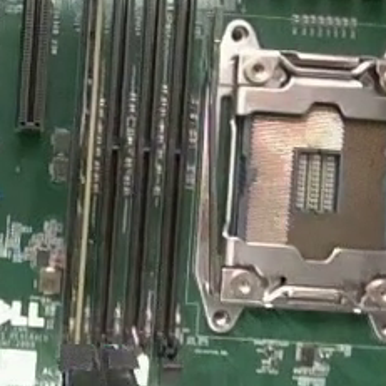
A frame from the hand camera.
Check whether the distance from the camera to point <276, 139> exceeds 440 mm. No.
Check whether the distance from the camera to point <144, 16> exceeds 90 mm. Yes.
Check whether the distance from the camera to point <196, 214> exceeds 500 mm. No.
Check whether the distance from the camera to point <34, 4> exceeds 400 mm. No.
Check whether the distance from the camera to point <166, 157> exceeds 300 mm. No.
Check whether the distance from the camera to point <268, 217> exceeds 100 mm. Yes.
